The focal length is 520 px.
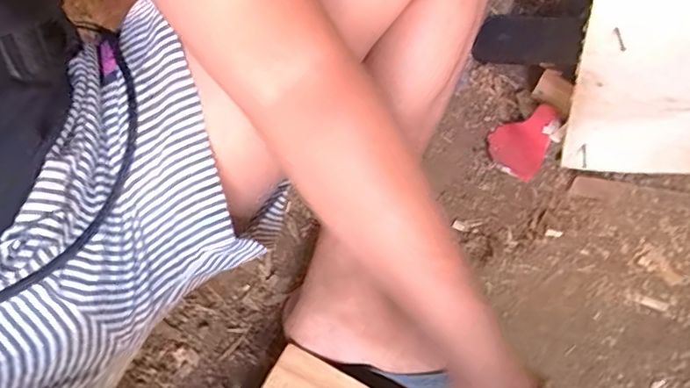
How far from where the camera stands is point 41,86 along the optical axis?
0.28 m

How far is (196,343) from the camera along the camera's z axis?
0.52 m

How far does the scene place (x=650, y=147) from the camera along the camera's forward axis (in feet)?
1.87

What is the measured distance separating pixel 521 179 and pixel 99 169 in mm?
468

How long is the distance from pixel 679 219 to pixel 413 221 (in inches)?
18.38

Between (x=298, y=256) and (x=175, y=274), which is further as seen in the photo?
(x=298, y=256)

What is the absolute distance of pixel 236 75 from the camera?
0.891 feet

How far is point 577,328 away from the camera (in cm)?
55.3

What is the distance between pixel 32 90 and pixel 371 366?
354mm

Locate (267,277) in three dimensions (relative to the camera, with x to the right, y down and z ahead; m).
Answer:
(-0.086, 0.093, 0.575)

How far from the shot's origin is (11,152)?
0.26m

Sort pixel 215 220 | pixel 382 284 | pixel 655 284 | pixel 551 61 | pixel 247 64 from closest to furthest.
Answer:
pixel 247 64 → pixel 382 284 → pixel 215 220 → pixel 655 284 → pixel 551 61

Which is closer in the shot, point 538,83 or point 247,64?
point 247,64

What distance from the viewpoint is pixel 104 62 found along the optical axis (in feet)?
1.12

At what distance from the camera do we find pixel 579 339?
0.55 m

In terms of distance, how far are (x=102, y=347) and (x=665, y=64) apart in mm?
531

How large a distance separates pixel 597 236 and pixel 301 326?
350 mm

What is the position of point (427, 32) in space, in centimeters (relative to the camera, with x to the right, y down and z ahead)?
(6.0, -11.8, 37.6)

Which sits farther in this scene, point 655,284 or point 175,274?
point 655,284

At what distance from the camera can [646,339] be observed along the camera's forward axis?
541 mm

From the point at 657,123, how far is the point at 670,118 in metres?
0.01

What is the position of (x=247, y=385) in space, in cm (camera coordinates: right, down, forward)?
(-9.8, 19.4, 52.2)

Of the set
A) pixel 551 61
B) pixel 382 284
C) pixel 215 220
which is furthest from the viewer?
pixel 551 61
